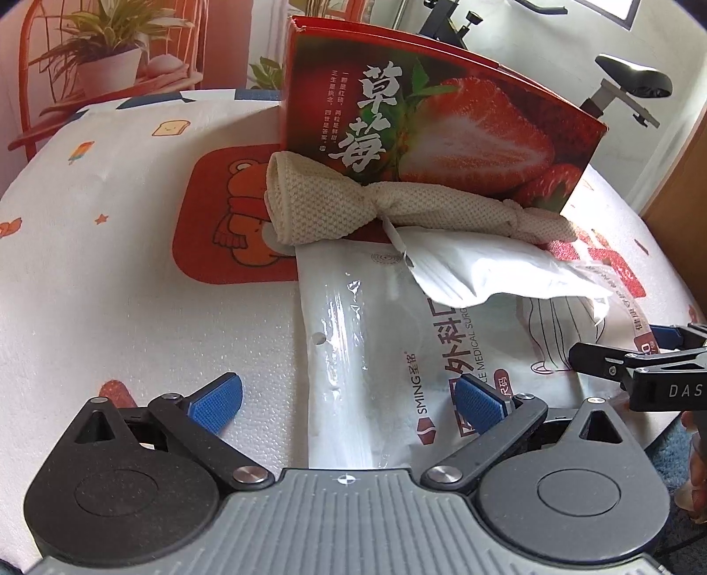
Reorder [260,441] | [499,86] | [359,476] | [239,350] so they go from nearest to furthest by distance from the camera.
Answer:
[359,476] < [260,441] < [239,350] < [499,86]

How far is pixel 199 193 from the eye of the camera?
0.239m

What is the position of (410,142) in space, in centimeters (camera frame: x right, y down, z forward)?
(4.7, -11.8, 22.8)

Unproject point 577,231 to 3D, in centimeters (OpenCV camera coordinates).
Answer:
(28.1, -8.2, 32.8)

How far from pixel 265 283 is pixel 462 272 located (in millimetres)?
118

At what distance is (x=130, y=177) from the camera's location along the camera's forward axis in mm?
238

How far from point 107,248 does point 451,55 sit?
27.6 cm

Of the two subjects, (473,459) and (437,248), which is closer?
(473,459)

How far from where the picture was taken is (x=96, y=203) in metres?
0.211

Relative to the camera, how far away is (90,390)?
0.131m

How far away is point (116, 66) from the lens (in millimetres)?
407

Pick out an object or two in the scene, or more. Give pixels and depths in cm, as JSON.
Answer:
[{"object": "knotted beige knit cloth", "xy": [354, 212], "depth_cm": 20.9}, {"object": "white cloth", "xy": [111, 282], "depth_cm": 17.3}, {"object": "red strawberry box", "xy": [424, 128], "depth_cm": 21.8}]

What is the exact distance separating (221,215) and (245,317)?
0.094m

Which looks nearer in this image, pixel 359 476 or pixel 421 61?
pixel 359 476

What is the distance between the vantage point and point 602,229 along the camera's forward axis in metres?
0.359

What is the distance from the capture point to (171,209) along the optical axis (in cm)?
22.1

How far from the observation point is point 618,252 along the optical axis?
33.2 cm

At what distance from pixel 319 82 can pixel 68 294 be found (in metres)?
0.216
